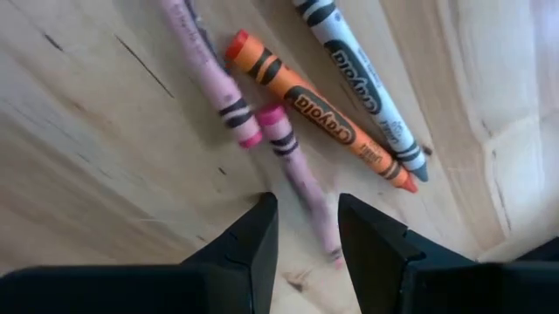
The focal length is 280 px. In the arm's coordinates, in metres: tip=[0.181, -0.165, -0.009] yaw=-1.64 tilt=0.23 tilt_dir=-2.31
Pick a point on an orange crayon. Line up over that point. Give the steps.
Orange crayon: pixel (320, 112)
Where the gripper would land: (309, 197)
Offset right in the image ≈ 0.000 m
Offset up in the image ≈ 0.038 m
Image right, in the arm's axes = (cos(yaw), sin(yaw)) = (cos(-1.64), sin(-1.64)) = (-0.069, -0.998)
Image up, in the arm's axes = (-sin(yaw), cos(yaw)) = (0.998, -0.069)
Move = offset right × image right + offset up × image up = 0.000 × (-0.069, -0.998) + 0.038 × (0.998, -0.069) = (0.038, -0.003) m
Goal = tip + move = (0.181, -0.165) + (0.038, -0.003) = (0.219, -0.168) m
Length of the move = √(0.038² + (-0.003)²) = 0.038 m
Already lined up (within 0.02 m)? 0.038 ≥ 0.02, so no
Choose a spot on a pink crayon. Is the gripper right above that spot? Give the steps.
Pink crayon: pixel (297, 170)
Where the gripper would land: (309, 197)
Offset right in the image ≈ -0.006 m
Offset up in the image ≈ 0.015 m
Image right, in the arm's axes = (cos(yaw), sin(yaw)) = (cos(-1.64), sin(-1.64)) = (-0.069, -0.998)
Image up, in the arm's axes = (-sin(yaw), cos(yaw)) = (0.998, -0.069)
Move = offset right × image right + offset up × image up = -0.006 × (-0.069, -0.998) + 0.015 × (0.998, -0.069) = (0.015, 0.005) m
Goal = tip + move = (0.181, -0.165) + (0.015, 0.005) = (0.196, -0.160) m
Length of the move = √(0.015² + 0.005²) = 0.016 m
Lined up (within 0.02 m)? 0.016 < 0.02, so yes
